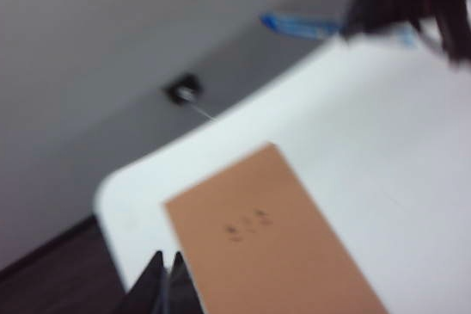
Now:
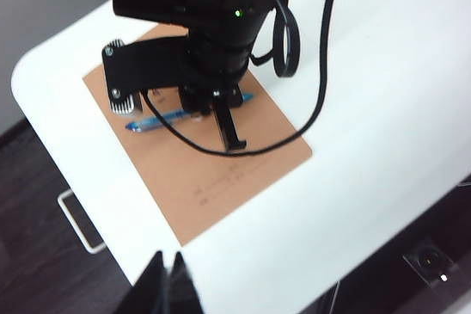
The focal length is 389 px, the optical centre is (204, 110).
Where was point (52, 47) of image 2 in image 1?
[135, 167]
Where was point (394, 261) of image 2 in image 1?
out of view
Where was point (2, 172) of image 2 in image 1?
[55, 264]
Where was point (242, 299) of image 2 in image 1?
out of view
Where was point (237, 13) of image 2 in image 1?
moved
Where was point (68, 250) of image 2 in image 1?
out of view
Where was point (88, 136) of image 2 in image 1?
hidden
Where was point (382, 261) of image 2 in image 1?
out of view
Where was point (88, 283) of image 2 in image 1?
out of view
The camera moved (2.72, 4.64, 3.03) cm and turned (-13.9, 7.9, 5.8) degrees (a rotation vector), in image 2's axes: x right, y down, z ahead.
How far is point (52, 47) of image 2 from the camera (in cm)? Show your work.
In image 1: (135, 167)
Lens distortion: small
With the camera's turn undone = (135, 167) rotated by (13.9, -7.9, -5.8) degrees = (80, 82)
Disparity in y = 82 - 47 = 35 px
Pixels from centre = 82 - 110 = -28 px
Depth = (focal length * move down - pixels from centre * move ahead) / disparity = (389 * 4.64 - (-28) * 3.03) / 35 = (1804.96 - (-84.84)) / 35 = 1889.8 / 35 = 54.0 cm
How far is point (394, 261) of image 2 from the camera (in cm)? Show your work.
In image 1: out of view, so can't triangulate
Depth: about 89.7 cm
